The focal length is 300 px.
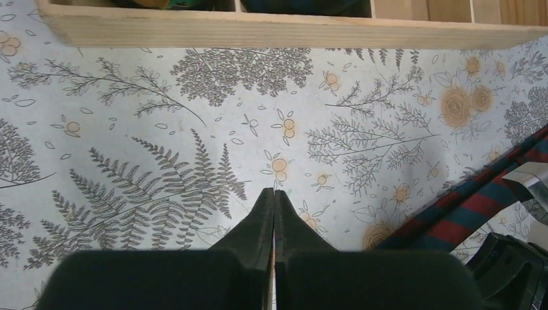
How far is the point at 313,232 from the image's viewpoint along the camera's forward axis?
0.09 m

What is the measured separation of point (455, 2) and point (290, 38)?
17.2 cm

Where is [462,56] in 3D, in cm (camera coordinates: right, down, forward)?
(21.0, -11.0, 32.6)

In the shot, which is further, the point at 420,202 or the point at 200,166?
the point at 420,202

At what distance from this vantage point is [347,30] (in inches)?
9.27

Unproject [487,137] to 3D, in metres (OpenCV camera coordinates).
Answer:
(0.246, -0.020, 0.334)

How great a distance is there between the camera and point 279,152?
258mm

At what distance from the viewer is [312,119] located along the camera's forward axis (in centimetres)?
26.8

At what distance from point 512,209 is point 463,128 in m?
0.12

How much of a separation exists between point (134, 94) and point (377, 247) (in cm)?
25.1

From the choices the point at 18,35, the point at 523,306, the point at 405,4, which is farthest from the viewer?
the point at 405,4

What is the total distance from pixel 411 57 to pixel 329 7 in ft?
0.45

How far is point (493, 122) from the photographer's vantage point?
33.8 cm

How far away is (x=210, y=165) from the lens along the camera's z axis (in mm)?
240

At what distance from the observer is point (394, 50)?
11.72 inches

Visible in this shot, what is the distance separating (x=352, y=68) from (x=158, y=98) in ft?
0.57

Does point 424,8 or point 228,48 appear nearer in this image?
point 228,48

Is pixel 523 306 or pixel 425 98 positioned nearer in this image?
pixel 523 306

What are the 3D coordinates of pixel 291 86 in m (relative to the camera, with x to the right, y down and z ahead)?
(0.016, -0.060, 0.263)

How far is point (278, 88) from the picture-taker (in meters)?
0.26

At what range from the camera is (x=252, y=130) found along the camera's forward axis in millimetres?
251

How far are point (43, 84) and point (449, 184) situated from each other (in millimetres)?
372

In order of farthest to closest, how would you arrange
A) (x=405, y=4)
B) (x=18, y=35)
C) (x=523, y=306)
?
(x=405, y=4) → (x=18, y=35) → (x=523, y=306)
